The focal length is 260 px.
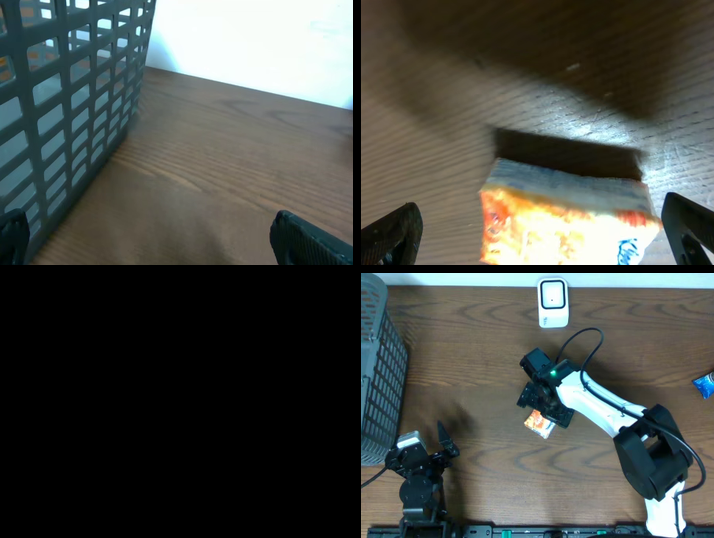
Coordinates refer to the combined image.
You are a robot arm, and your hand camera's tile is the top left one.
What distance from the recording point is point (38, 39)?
130mm

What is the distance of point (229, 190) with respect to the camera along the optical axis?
1.107ft

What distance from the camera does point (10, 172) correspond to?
0.14m

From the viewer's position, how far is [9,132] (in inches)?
5.14

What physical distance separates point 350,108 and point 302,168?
0.28 m

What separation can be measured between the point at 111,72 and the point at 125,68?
1.46 inches

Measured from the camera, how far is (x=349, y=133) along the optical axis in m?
0.50

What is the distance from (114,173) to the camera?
331 mm

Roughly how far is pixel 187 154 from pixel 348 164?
0.25 metres

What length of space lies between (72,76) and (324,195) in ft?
1.13

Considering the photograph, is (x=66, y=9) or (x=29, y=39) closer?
(x=29, y=39)

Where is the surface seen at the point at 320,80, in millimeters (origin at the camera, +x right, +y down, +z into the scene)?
(296, -109, 565)

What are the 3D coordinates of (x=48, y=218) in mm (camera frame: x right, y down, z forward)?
(-113, 76, 213)

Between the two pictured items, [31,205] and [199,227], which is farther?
[199,227]

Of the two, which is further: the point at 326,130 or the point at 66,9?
the point at 326,130

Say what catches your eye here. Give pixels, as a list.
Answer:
- grey mesh basket (13, 110)

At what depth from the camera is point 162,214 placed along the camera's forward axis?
0.956ft

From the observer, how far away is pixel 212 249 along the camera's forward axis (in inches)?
10.45
